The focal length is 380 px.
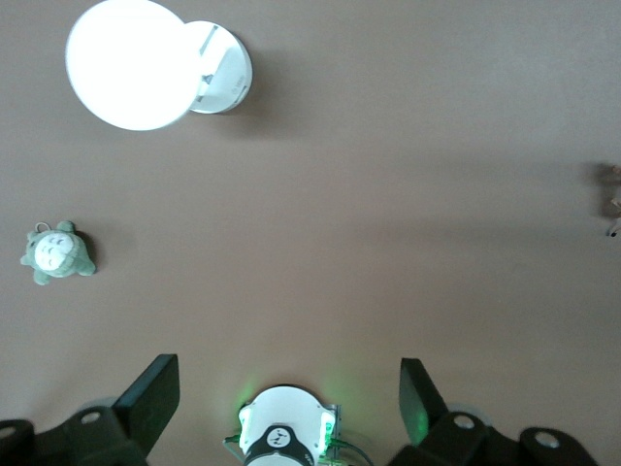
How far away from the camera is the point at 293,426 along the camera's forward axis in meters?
0.676

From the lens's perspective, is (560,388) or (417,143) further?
(560,388)

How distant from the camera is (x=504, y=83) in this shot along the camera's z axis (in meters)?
0.530

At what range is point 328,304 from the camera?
0.661 metres

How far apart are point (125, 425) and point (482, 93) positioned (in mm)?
581

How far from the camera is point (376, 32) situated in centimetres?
51.7

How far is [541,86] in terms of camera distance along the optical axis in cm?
52.8

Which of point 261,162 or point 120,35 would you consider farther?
point 261,162

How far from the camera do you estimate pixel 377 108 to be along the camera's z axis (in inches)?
21.65

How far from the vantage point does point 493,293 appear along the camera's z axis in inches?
25.11

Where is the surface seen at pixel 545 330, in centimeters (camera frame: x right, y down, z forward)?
(40.9, 16.4, 65.6)

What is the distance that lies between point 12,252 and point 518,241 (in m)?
0.869

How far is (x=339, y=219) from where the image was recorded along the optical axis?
609mm

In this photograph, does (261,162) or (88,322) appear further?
(88,322)

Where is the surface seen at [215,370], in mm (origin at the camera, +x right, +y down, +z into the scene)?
(-188, 257, 723)

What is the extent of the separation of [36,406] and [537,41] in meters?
1.115

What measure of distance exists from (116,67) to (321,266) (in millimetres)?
410
